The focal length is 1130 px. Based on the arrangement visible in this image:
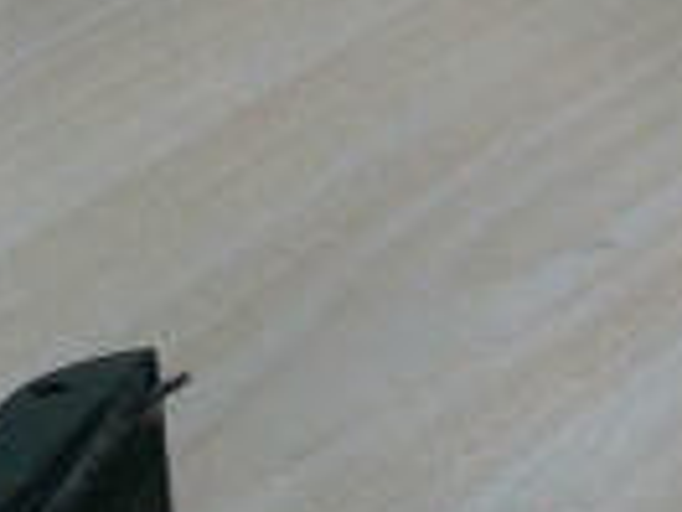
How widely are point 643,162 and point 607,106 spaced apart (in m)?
0.012

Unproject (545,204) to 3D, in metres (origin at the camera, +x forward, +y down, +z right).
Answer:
(0.150, -0.007, 0.028)

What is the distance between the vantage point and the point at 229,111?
0.542 feet

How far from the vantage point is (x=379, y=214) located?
0.151 meters

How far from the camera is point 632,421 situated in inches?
5.09

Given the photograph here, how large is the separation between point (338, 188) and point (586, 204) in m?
0.034

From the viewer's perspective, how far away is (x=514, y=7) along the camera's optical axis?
174 mm

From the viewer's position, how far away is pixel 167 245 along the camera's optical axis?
15.1 centimetres

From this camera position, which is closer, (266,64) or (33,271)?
(33,271)

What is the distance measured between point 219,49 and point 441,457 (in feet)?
0.247

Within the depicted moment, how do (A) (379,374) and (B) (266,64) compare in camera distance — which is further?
(B) (266,64)

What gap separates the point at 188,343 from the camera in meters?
0.141

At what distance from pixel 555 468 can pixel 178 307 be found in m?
0.051

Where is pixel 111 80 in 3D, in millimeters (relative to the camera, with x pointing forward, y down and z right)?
(170, -25, -32)

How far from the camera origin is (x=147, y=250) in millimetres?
151

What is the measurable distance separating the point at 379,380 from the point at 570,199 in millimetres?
38

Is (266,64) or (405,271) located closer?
(405,271)

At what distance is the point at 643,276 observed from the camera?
14.2 centimetres

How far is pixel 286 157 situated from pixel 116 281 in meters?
0.029

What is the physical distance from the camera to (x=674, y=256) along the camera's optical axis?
0.471 feet

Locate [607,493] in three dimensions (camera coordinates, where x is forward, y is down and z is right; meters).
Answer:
(0.124, 0.027, 0.030)
